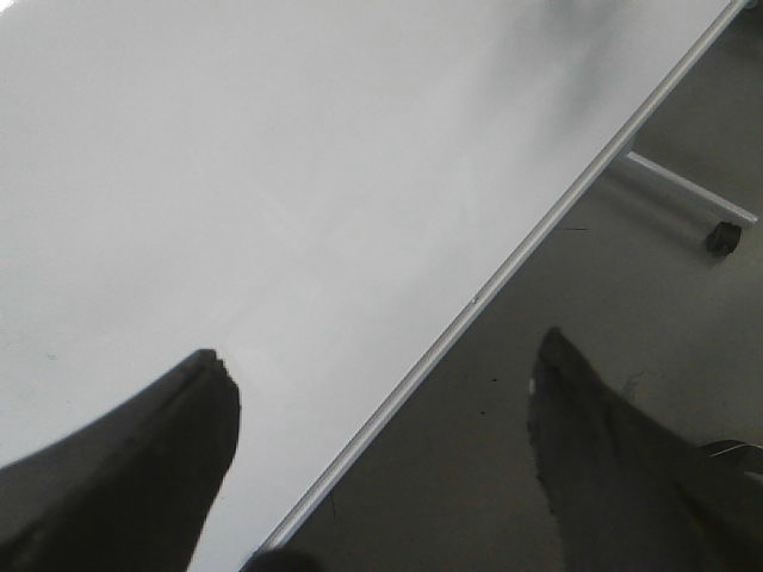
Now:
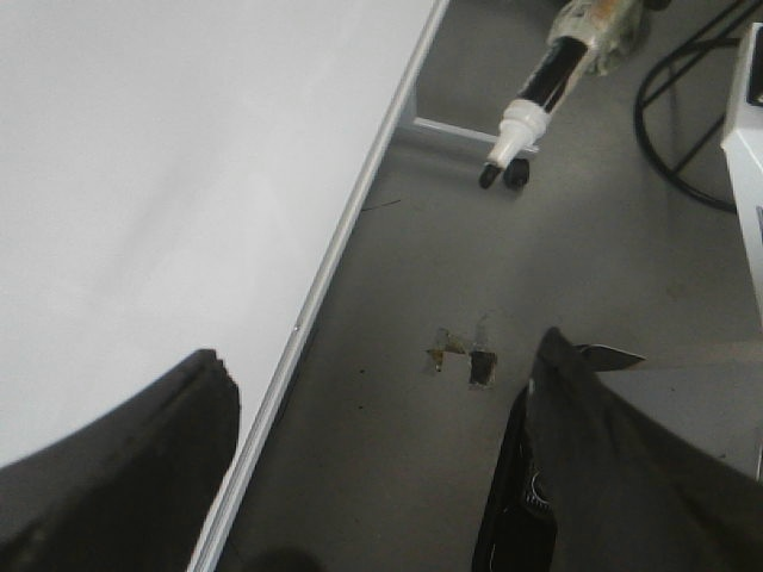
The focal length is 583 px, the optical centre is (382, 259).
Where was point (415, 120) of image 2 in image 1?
[629, 154]
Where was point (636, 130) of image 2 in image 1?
out of view
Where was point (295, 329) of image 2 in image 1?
[471, 303]
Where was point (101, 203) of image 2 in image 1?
[363, 138]
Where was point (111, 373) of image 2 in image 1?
[323, 279]
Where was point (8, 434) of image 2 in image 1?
[242, 296]
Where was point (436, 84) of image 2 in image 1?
[664, 125]
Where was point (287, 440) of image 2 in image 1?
[406, 415]
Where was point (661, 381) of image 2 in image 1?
out of view
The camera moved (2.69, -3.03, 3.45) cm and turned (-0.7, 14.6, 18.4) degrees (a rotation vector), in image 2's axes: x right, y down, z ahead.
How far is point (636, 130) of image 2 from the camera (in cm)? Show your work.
In image 1: out of view, so can't triangulate
Depth ≈ 128.7 cm
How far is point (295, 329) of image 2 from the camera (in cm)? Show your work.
In image 1: (471, 303)
Lens distortion: small
Without the rotation = (471, 303) rotated by (0.7, -14.6, -18.4) degrees = (332, 289)
Disparity in y = 289 − 329 = -40 px
Pixels from centre = 289 − 259 = 30 px
Depth = (focal length × move down − pixels from centre × move ahead) / disparity = (583 × (-3.03) − 30 × 3.45) / (-40) = (-1766.49 − 103.5) / (-40) = -1869.99 / (-40) = 46.7 cm
